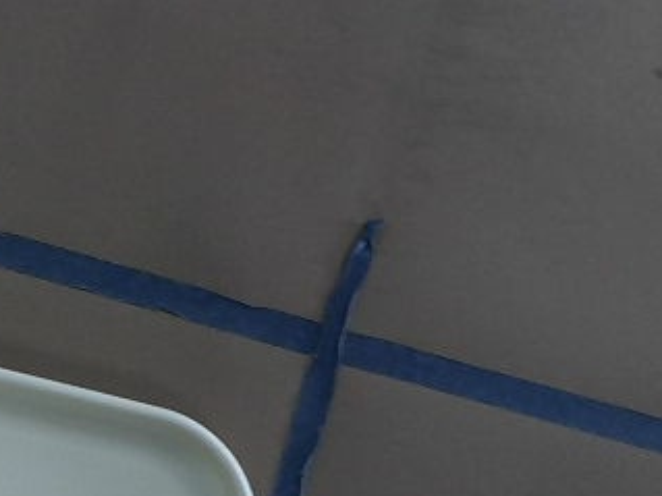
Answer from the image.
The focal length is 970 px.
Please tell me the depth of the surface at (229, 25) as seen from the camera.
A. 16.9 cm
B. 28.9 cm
B
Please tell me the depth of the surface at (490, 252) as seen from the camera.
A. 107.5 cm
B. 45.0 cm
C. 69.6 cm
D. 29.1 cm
D
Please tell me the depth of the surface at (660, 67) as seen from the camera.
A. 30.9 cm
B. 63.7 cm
A
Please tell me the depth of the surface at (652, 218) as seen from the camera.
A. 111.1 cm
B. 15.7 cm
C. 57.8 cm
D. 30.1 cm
D
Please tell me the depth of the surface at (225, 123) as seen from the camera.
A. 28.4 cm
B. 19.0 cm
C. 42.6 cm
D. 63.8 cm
A
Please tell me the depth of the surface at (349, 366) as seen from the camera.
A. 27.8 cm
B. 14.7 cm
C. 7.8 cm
A
